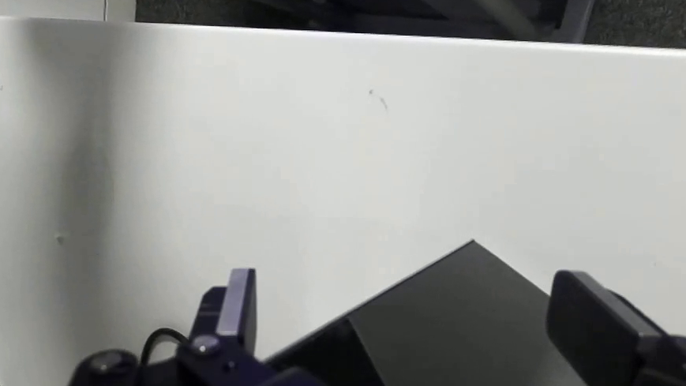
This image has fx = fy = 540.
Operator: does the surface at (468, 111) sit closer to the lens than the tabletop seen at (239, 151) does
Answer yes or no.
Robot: Yes
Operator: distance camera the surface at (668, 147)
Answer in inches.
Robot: ~12.7 inches
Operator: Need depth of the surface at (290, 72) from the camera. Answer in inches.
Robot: ~16.8 inches
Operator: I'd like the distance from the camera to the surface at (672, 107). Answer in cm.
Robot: ~32.0 centimeters
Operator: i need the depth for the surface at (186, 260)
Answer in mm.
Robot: ~490 millimeters
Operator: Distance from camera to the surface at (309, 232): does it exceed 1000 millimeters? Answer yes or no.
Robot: No
